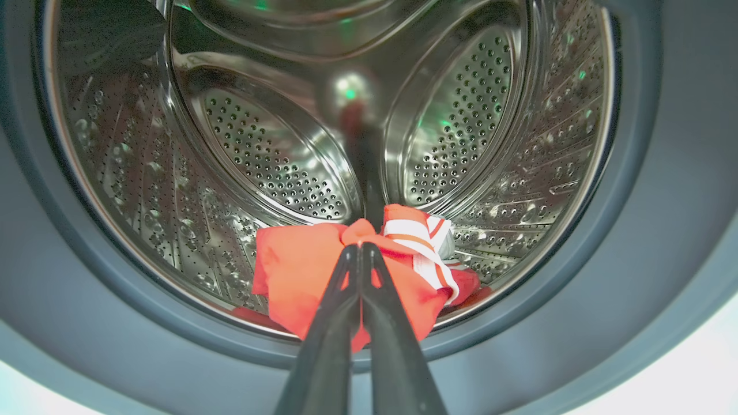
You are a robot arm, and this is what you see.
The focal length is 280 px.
> From this vantage point, how far off is the spot at (511, 390)? Tell me briefly.
Depth: 16.1 cm.
